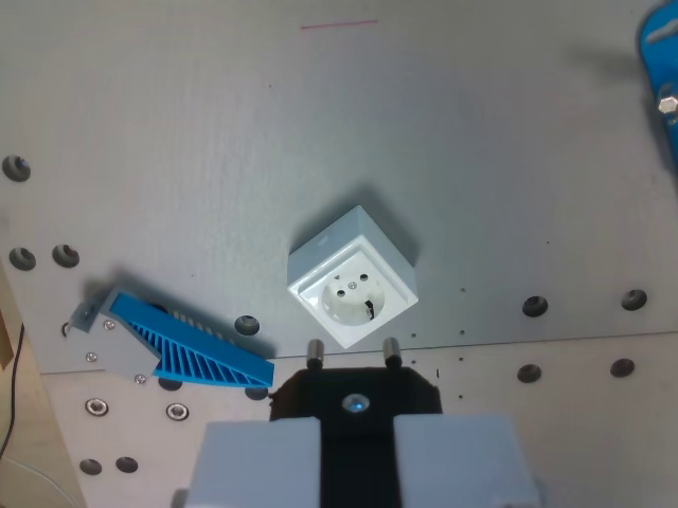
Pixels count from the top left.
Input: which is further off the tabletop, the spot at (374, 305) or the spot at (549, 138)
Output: the spot at (374, 305)
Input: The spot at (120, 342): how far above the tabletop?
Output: 1.5 inches
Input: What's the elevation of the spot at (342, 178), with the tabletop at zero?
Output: 0.0 inches
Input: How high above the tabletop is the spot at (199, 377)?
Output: 1.3 inches
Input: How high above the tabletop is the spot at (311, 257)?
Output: 1.1 inches
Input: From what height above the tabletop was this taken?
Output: 15.5 inches
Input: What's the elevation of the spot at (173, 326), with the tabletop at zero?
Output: 0.8 inches
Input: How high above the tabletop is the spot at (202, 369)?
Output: 1.3 inches
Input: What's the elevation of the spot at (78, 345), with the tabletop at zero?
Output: 1.4 inches
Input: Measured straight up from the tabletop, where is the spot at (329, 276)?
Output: 1.9 inches
